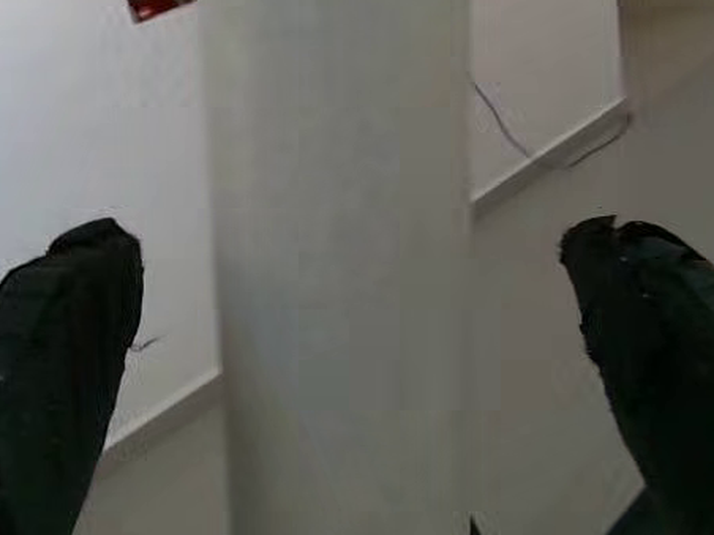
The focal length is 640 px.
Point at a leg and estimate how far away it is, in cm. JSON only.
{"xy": [338, 199], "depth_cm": 8.1}
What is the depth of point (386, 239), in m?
0.082
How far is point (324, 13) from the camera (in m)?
0.078
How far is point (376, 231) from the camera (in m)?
0.082
